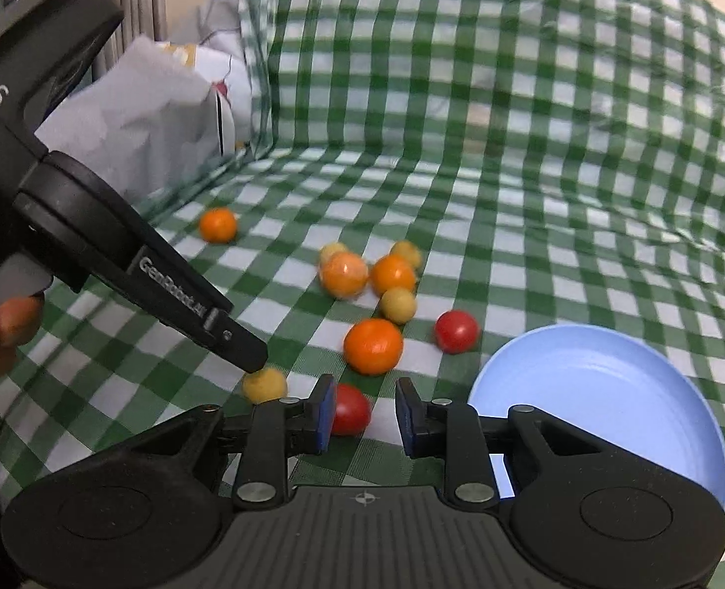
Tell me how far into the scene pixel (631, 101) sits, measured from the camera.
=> Looks like 39.0 centimetres.
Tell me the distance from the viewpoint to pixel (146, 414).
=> 20.3 centimetres.
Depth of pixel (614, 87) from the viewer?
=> Roughly 39.2 centimetres from the viewpoint.
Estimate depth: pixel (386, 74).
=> Roughly 49.4 centimetres.
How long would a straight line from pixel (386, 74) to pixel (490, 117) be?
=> My estimate is 17.0 centimetres.
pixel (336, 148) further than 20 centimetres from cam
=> Yes.
